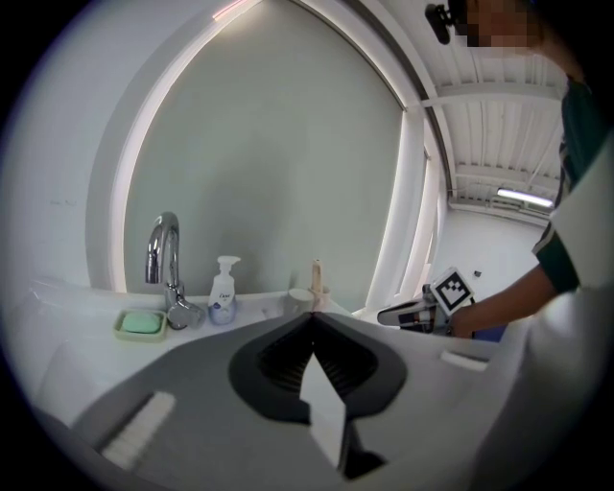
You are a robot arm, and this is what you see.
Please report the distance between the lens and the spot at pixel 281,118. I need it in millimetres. Approximately 466mm.
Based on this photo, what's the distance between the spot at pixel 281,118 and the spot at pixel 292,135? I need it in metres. Around 0.084m.
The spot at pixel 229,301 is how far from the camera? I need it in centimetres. Its depth is about 29.2cm.
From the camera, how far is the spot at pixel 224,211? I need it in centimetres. The depth is 43.6cm.
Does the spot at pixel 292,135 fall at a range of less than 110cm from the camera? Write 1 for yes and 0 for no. 1
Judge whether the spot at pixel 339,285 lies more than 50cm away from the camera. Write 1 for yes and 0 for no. 1
